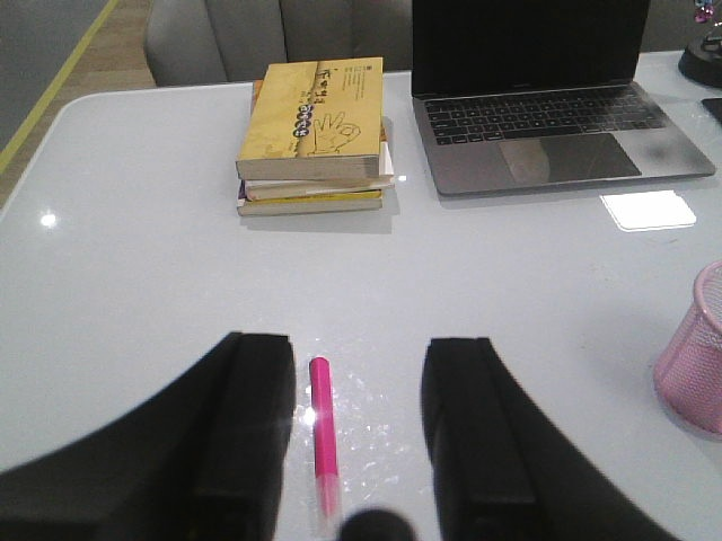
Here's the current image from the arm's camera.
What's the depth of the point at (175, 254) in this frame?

Close to 55.1 cm.

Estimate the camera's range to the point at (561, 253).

The camera is 53.2 cm from the point at (561, 253).

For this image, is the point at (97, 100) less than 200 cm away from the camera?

Yep.

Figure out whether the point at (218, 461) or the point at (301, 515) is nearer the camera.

The point at (218, 461) is in front.

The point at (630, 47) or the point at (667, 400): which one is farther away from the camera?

Probably the point at (630, 47).

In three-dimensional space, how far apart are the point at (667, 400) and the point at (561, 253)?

approx 16.4 cm

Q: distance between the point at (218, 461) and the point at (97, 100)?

I'd say 81.4 cm.

